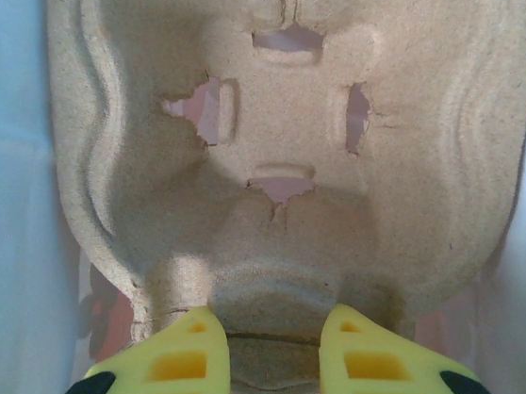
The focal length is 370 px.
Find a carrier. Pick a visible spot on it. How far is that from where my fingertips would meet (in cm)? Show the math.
Where the fingertips would meet: at (275, 330), depth ~ 9.3 cm
Carrier: at (287, 133), depth ~ 11.8 cm
Forward = object depth - fingertip depth = 11.8 - 9.3 = 2.5 cm
Right of the fingertips ~ 0.4 cm
Down from the fingertips ~ -5.4 cm
Distance = sqrt(forward**2 + right**2 + down**2) = sqrt(2.5**2 + 0.4**2 + (-5.4)**2) = 6.0 cm
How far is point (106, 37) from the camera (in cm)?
8.0
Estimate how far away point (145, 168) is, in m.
0.094
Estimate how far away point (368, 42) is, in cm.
10.2
